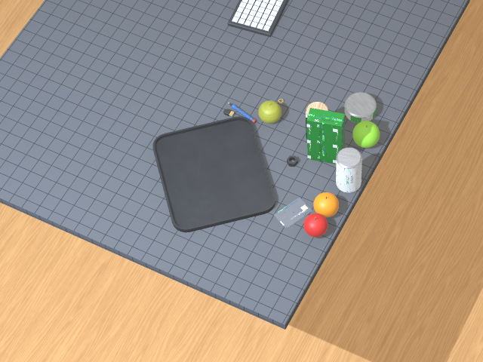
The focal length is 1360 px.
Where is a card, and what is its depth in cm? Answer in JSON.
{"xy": [293, 213], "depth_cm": 351.9}
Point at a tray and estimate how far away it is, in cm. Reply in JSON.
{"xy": [213, 174], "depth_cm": 359.5}
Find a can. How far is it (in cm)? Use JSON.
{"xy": [360, 107], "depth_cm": 364.8}
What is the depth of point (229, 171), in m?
3.597
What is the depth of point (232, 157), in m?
3.622
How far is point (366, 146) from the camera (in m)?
3.587
